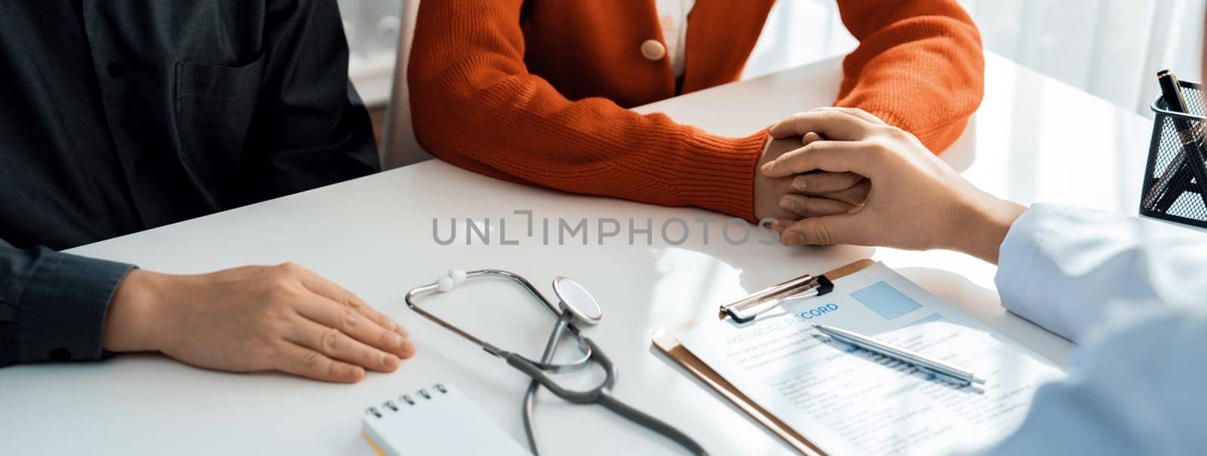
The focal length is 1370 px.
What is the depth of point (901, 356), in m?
0.974
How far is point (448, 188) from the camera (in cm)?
122.4
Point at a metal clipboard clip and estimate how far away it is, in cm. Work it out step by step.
Location: (776, 297)
Edges: (723, 313), (830, 280)
Size in pixels = √((830 − 723)² + (313 − 280)²) = 112 px
Real size ≈ 8.5 cm
Distance = focal length × real size / size in pixels = 1370 × 8.5 / 112 = 104.0 cm
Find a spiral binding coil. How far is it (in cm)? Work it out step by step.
Location: (406, 399)
Edges: (365, 413), (446, 389)
Size in pixels = √((446 − 365)² + (413 − 389)²) = 84 px
Real size ≈ 5.6 cm
Distance = focal length × real size / size in pixels = 1370 × 5.6 / 84 = 91.3 cm
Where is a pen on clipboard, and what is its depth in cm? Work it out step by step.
Location: (903, 355)
Edges: (814, 325), (984, 383)
Size in pixels = √((984 − 814)² + (383 − 325)²) = 180 px
Real size ≈ 12.7 cm
Distance = focal length × real size / size in pixels = 1370 × 12.7 / 180 = 96.7 cm
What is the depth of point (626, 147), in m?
1.210
